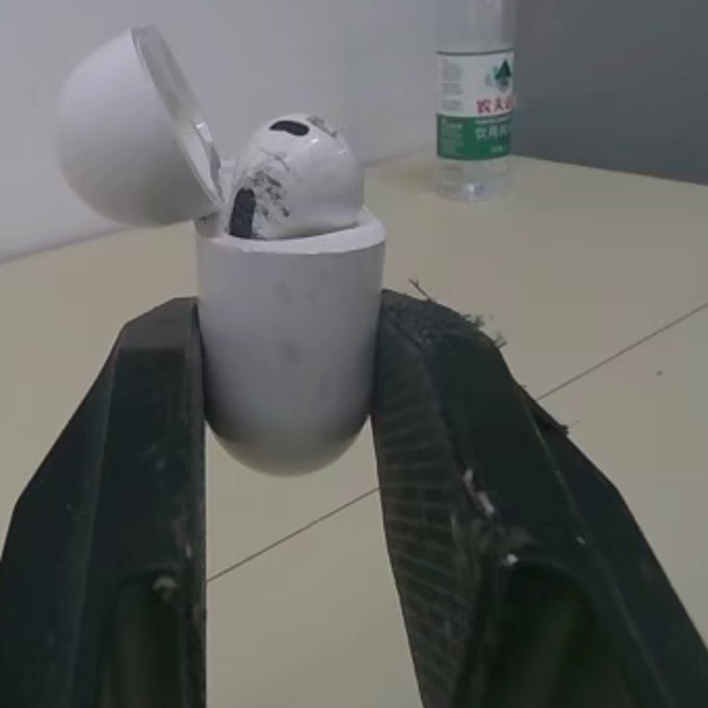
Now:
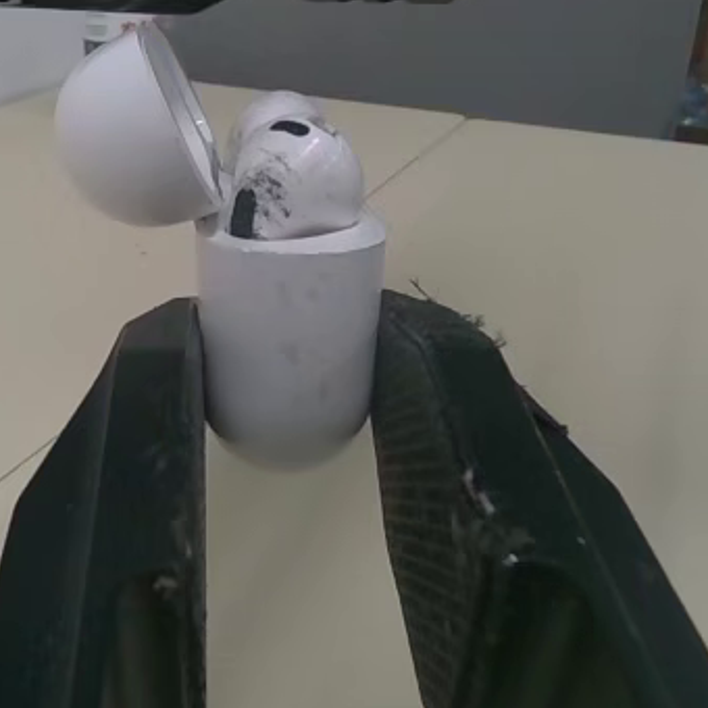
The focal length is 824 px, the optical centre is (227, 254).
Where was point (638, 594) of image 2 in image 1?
on the gripper
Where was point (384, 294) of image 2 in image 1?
on the gripper
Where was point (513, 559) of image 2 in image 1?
on the gripper
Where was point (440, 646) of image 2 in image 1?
on the gripper
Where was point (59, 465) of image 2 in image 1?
on the gripper
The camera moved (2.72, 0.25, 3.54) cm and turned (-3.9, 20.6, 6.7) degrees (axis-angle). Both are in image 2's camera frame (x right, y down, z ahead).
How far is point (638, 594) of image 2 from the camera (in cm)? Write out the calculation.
Match in image 1: it moves with the camera, so can't triangulate
Estimated depth ~ 5.9 cm
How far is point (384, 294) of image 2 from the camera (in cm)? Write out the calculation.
Match in image 1: it moves with the camera, so can't triangulate
Estimated depth ~ 9.2 cm
